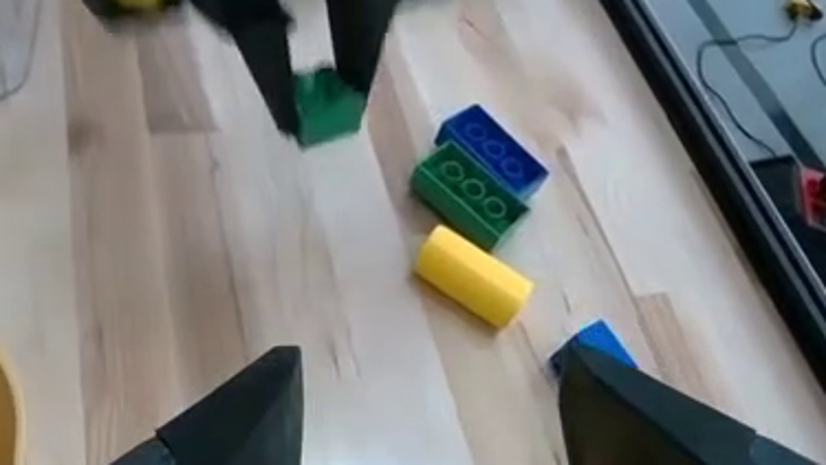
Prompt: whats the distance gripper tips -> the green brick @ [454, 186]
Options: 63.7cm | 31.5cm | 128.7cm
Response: 31.5cm

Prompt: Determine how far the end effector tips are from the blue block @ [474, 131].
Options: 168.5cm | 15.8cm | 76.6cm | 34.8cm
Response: 34.8cm

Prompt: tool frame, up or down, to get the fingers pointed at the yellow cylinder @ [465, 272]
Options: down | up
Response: down

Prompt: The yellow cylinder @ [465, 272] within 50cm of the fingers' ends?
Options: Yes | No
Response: Yes

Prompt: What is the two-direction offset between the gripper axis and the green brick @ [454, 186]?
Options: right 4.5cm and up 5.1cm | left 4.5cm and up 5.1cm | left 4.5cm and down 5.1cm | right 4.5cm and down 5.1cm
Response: right 4.5cm and down 5.1cm

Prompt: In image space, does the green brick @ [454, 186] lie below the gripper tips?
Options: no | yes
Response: no

